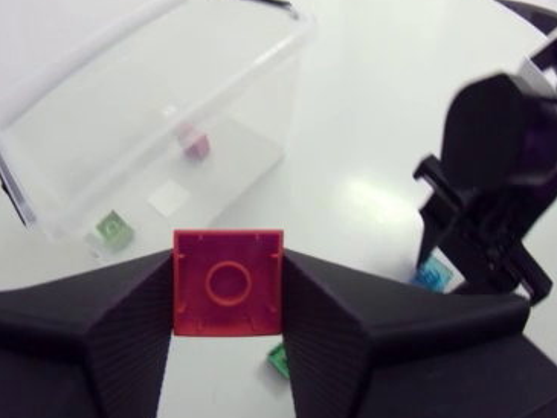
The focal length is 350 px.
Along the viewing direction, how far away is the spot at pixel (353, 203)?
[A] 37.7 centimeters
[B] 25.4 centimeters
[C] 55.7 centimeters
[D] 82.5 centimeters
A
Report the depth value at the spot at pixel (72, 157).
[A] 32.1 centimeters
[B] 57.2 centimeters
A
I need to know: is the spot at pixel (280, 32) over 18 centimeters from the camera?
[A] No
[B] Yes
B
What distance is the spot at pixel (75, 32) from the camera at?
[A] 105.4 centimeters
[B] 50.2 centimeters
B
